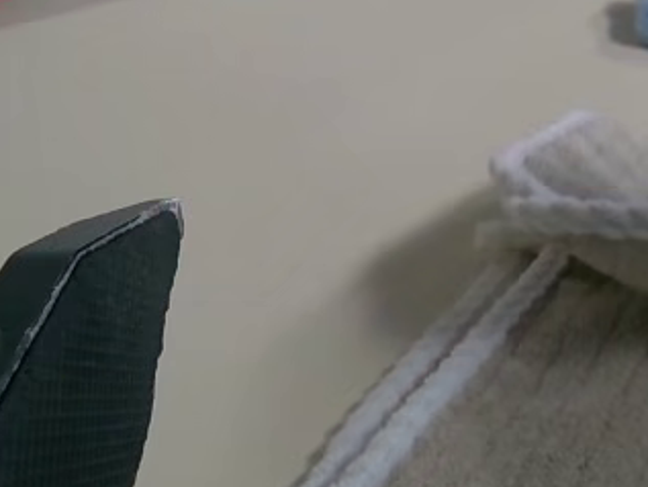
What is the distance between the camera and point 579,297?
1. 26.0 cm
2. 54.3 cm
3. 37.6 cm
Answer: 1. 26.0 cm
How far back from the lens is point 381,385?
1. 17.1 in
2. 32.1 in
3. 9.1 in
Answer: 3. 9.1 in
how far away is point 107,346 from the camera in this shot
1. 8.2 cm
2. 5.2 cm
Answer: 1. 8.2 cm
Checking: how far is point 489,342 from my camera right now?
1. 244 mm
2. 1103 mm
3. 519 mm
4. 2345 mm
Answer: 1. 244 mm
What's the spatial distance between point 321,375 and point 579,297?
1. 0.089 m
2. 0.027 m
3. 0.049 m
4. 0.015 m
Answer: 1. 0.089 m
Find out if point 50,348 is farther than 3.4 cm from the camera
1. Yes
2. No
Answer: 1. Yes
